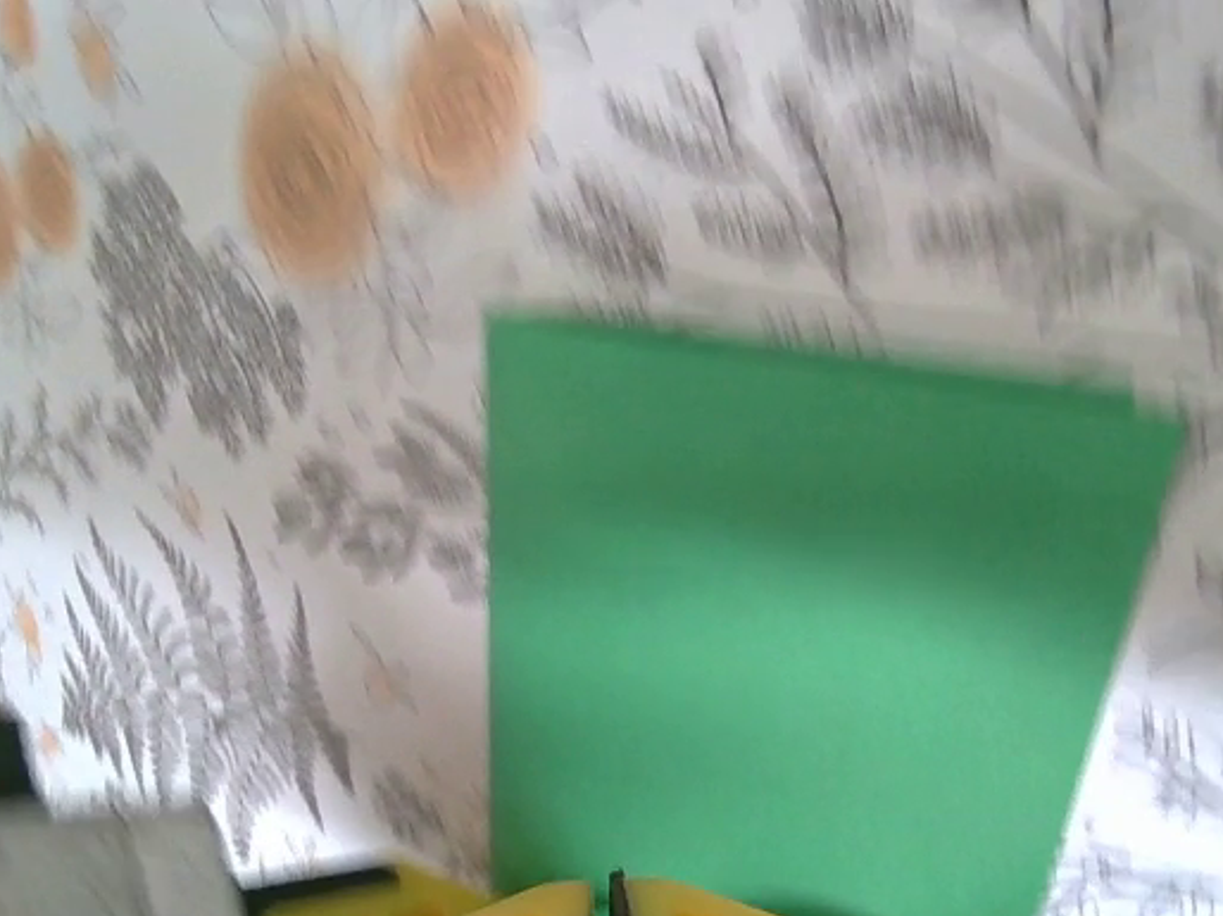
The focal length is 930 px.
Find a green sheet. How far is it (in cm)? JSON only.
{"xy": [810, 595], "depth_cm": 13.4}
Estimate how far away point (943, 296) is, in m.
0.113
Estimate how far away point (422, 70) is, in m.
0.154
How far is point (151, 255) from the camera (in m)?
0.215
